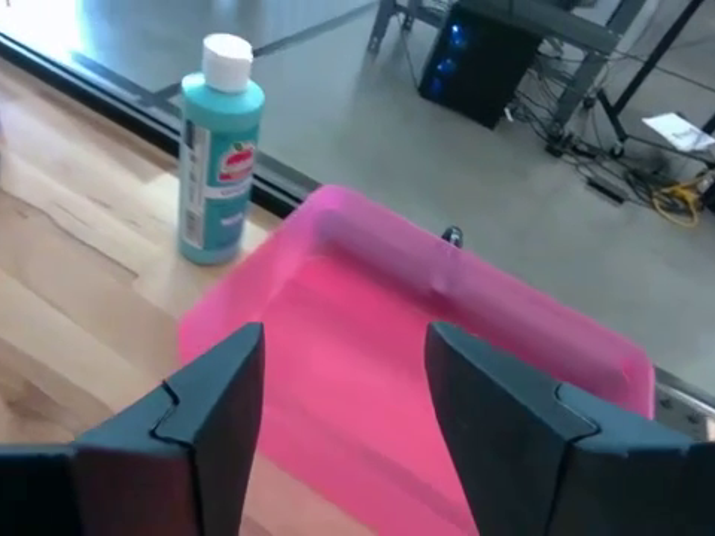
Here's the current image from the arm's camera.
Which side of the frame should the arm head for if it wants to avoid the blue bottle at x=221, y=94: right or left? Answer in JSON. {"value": "right"}
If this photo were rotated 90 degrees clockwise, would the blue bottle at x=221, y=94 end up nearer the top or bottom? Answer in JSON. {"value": "top"}
